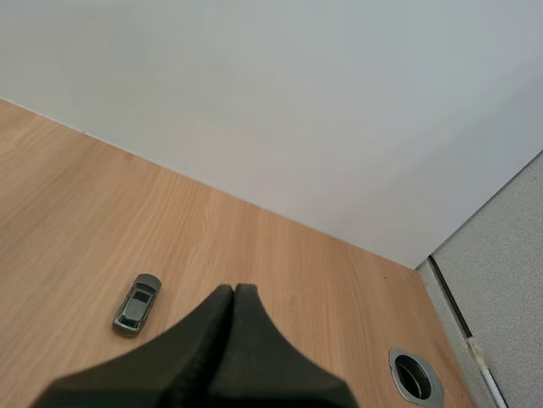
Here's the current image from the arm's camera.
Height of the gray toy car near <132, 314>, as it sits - 2.3 centimeters
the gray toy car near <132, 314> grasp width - 2.4 centimeters
